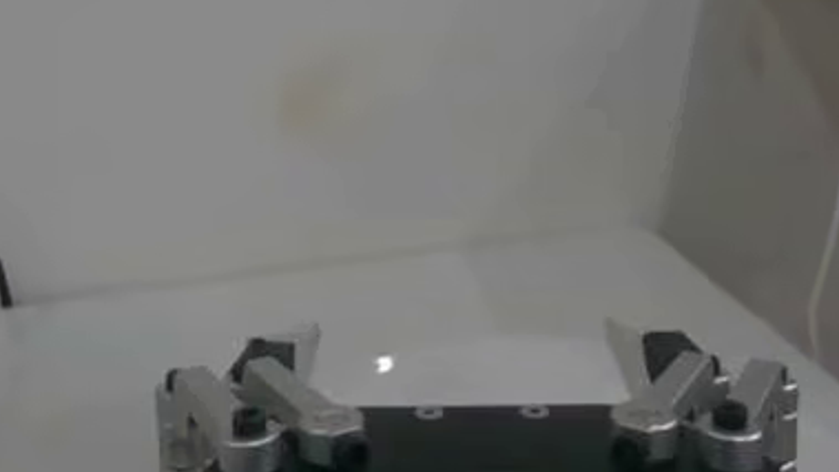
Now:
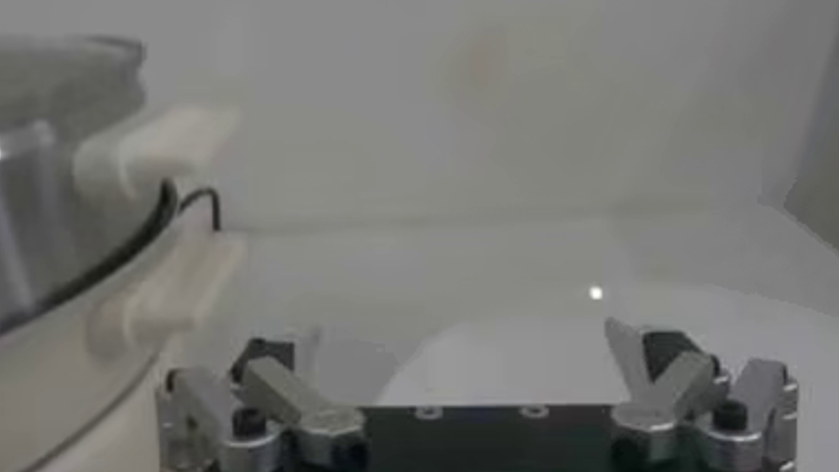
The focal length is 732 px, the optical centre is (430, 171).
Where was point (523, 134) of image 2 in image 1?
[361, 165]
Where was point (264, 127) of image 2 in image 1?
[52, 172]
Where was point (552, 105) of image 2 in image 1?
[392, 131]
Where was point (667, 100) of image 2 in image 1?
[519, 120]
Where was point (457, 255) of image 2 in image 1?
[283, 312]
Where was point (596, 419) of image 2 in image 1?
on the gripper
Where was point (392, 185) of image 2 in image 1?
[214, 231]
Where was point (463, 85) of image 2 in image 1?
[288, 112]
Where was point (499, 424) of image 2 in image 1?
on the gripper
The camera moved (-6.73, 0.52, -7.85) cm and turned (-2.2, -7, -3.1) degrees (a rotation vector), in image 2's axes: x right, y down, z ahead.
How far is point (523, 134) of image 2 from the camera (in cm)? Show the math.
Same point in image 1: (361, 165)
Lens distortion: small
With the camera's turn undone = (361, 165) rotated by (2.2, 7, 3.1) degrees = (452, 136)
Parallax in x = 452 - 523 = -71 px
Pixels from centre = 452 - 430 = 22 px
Depth = (focal length · move right - pixels from centre · move ahead) / parallax = (732 · (-6.73) - 22 · (-7.85)) / (-71) = (-4926.36 - (-172.7)) / (-71) = -4753.66 / (-71) = 67.0 cm
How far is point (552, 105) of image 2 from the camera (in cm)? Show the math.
Same point in image 1: (392, 131)
Lens distortion: small
With the camera's turn undone = (392, 131) rotated by (2.2, 7, 3.1) degrees = (485, 103)
Parallax in x = 485 - 552 = -67 px
Pixels from centre = 485 - 430 = 55 px
Depth = (focal length · move right - pixels from centre · move ahead) / parallax = (732 · (-6.73) - 55 · (-7.85)) / (-67) = (-4926.36 - (-431.75)) / (-67) = -4494.61 / (-67) = 67.1 cm
